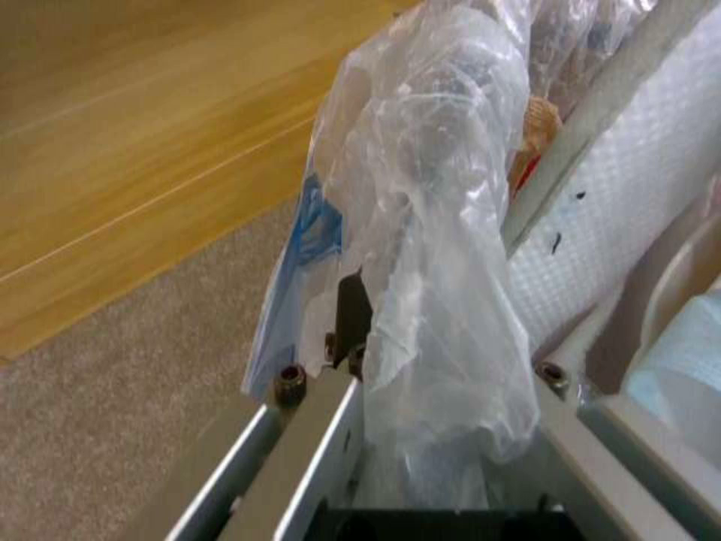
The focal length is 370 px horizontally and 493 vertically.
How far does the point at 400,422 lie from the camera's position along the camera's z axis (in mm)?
90

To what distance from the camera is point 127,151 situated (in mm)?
367

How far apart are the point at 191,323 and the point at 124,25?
27.4cm

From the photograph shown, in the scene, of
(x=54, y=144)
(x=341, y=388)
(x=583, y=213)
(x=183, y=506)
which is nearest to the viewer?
(x=183, y=506)

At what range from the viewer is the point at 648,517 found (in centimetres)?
6.1

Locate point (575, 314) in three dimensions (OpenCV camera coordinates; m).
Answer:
(0.081, 0.012, 0.138)

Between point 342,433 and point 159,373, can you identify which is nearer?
point 342,433

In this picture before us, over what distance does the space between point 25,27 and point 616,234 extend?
22.55 inches

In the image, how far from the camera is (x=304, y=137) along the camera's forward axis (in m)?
0.417

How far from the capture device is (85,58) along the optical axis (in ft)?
1.320

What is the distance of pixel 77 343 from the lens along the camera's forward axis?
37.9 centimetres

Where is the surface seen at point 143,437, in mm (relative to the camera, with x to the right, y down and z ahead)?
(-209, 120, 354)

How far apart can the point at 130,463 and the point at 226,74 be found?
31.8 centimetres

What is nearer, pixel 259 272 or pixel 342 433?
pixel 342 433

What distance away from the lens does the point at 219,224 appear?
0.420 metres

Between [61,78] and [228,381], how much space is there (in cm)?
30.0

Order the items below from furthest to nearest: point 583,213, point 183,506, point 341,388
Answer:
1. point 583,213
2. point 341,388
3. point 183,506

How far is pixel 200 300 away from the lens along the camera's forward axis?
40.8cm

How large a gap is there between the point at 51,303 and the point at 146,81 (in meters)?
0.196

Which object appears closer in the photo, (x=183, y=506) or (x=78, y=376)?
(x=183, y=506)

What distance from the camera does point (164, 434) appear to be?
1.172ft

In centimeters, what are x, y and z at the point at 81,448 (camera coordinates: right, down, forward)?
(-26.3, 12.6, 34.6)

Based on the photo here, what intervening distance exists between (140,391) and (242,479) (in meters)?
0.355
